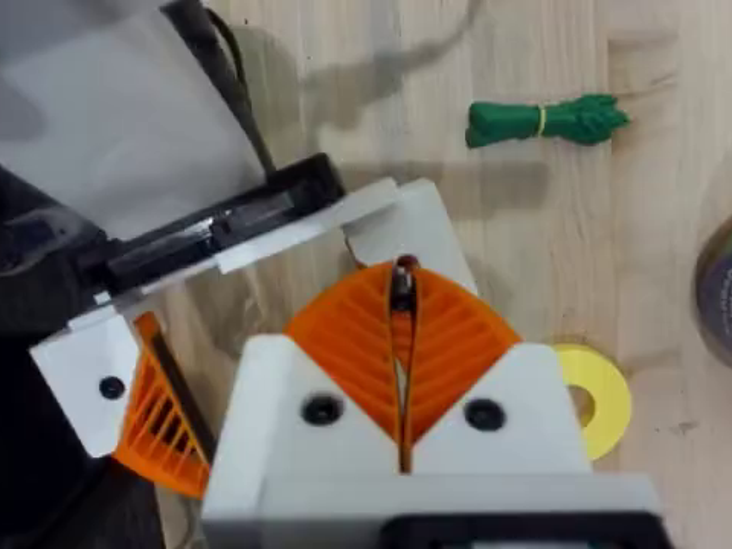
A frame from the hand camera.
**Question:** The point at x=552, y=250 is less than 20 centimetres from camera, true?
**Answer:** No.

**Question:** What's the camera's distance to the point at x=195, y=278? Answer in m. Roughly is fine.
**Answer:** Roughly 0.41 metres.

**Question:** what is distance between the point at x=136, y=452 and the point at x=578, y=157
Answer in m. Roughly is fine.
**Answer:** Around 0.32 metres.

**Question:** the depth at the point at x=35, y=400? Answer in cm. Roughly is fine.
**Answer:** 136 centimetres, roughly.

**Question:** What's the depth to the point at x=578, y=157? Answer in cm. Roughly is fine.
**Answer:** Approximately 38 centimetres.

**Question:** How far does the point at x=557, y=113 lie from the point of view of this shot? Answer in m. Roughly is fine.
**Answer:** It's roughly 0.36 metres from the lens.

